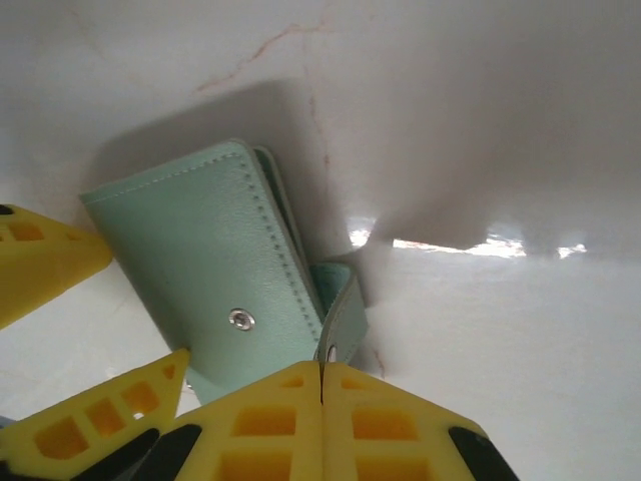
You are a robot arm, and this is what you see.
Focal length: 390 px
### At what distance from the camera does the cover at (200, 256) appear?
~12.2 cm

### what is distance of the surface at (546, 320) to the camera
~11.4 cm

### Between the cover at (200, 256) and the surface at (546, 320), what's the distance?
~10.5 cm

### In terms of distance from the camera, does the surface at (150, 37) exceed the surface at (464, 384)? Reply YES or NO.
NO

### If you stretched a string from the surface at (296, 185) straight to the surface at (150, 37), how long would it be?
~6.1 cm

